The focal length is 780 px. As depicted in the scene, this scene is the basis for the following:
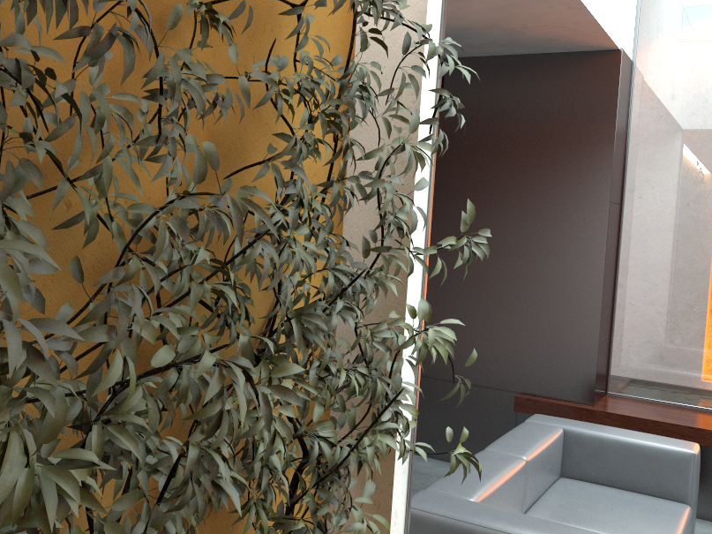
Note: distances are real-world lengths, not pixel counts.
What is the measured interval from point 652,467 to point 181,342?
3.59 m

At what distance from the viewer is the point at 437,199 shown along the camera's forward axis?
5.88 metres

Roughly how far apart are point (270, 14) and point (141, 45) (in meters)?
0.53

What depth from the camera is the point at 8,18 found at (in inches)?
55.9

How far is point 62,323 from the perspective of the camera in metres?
0.99

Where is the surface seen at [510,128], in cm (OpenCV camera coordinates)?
(110, -99, 561)

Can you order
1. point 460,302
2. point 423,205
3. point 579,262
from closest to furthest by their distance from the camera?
point 423,205 < point 579,262 < point 460,302

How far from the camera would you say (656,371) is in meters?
5.65

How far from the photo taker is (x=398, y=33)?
2.51 m

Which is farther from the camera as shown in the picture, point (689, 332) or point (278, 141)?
point (689, 332)

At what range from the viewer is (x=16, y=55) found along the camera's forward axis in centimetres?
144

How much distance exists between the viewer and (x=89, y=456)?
1.01 metres

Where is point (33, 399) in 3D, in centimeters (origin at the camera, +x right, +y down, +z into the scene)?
(-50, 21, 121)

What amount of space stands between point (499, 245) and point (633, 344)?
1191 mm

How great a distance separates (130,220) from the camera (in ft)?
4.83

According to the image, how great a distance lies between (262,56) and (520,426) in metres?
2.94

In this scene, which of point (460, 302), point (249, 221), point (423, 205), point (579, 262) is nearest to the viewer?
point (249, 221)

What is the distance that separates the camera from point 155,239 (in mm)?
1492

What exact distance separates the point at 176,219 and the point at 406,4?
4.51 feet

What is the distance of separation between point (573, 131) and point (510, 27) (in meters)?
0.94

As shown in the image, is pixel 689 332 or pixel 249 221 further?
pixel 689 332

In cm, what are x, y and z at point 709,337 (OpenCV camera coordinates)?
(242, 48, 548)

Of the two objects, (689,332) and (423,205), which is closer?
(423,205)
